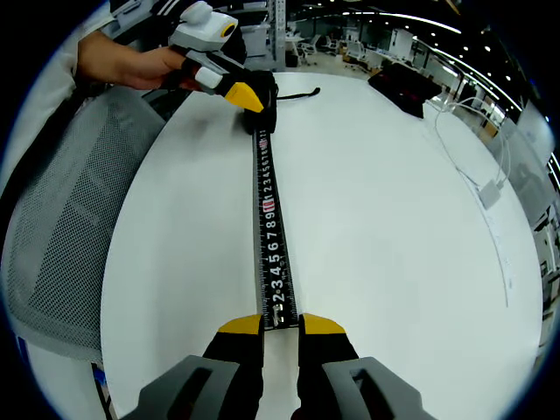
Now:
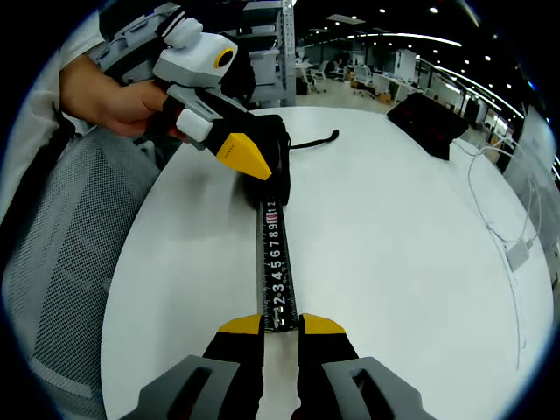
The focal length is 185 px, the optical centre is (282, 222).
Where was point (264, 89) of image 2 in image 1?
[255, 60]
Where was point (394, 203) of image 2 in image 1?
[364, 137]
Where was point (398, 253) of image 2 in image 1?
[366, 167]
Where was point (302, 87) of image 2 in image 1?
[292, 59]
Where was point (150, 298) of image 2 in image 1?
[160, 206]
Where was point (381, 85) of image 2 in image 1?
[373, 60]
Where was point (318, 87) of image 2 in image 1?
[309, 59]
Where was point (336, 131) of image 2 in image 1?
[318, 88]
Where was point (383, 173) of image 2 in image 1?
[357, 119]
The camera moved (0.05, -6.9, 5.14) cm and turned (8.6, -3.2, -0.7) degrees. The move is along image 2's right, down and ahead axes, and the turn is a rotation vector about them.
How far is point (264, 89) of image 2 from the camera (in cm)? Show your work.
In image 1: (255, 60)
Lens distortion: too large to triangulate
Depth ≈ 87.8 cm
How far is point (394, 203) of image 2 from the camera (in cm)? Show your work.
In image 1: (364, 137)
Lens distortion: too large to triangulate
Depth ≈ 20.7 cm
